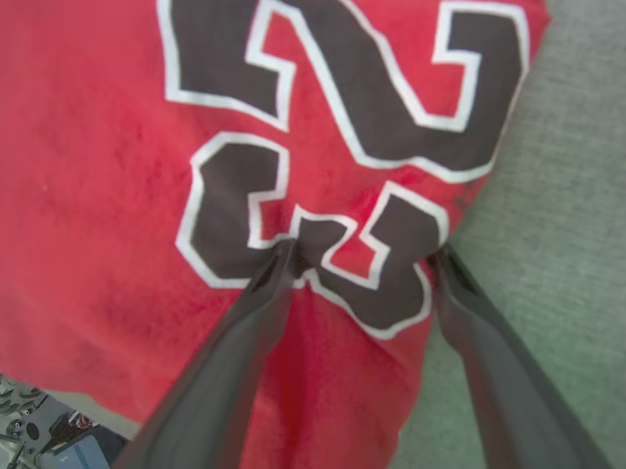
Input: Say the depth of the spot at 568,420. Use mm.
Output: 52 mm
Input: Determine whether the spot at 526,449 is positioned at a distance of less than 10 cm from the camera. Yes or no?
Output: yes
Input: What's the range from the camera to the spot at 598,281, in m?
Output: 0.074 m
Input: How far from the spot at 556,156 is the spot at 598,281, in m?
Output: 0.034 m
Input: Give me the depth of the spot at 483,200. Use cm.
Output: 8.0 cm
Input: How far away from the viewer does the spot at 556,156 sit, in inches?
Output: 2.8 in
